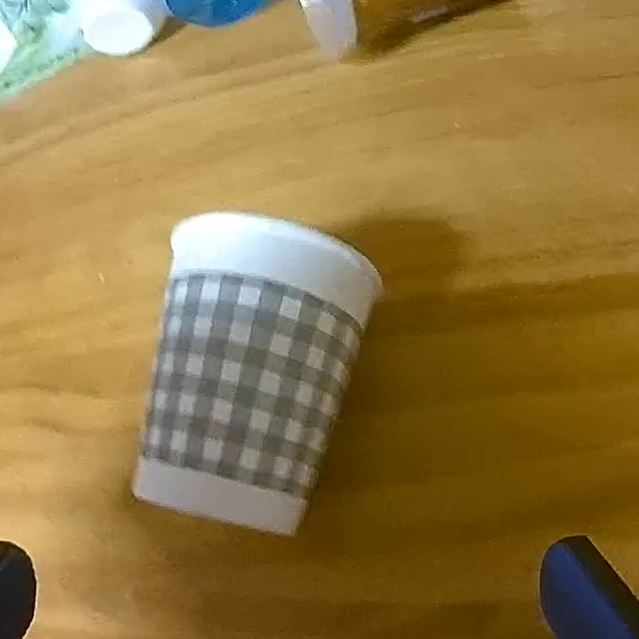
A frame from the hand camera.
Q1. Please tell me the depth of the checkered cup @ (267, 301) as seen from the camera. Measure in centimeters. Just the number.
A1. 16.7

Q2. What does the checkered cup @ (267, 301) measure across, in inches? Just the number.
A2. 2.2

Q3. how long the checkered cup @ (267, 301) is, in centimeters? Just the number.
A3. 8.5

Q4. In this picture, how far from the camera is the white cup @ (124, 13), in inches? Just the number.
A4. 14.0

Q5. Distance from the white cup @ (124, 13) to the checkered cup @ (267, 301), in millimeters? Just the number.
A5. 313

